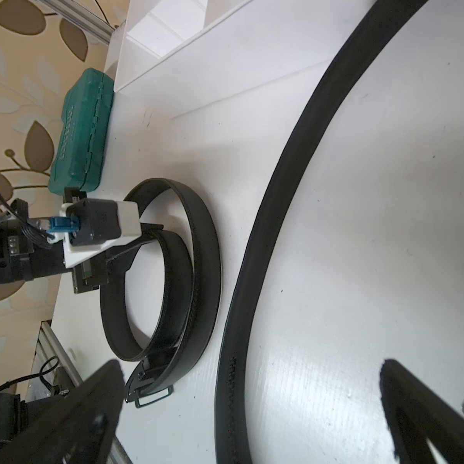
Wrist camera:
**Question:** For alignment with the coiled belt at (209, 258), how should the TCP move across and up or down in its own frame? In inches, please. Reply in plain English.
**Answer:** Shift 1.5 inches to the left and 2.1 inches down.

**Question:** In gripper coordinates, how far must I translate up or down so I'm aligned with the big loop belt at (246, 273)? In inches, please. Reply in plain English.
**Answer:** Move 1.7 inches down.

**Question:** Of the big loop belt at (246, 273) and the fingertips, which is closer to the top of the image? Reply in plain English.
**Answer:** The big loop belt at (246, 273) is nearer the top of the image than the fingertips.

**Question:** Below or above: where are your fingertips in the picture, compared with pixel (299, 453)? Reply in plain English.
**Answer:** In the picture, the fingertips are above pixel (299, 453).

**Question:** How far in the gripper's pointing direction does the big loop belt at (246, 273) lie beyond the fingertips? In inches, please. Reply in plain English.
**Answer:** Looks like 4.7 inches.

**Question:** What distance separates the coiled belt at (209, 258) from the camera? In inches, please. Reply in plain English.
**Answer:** 10.2 inches or so.

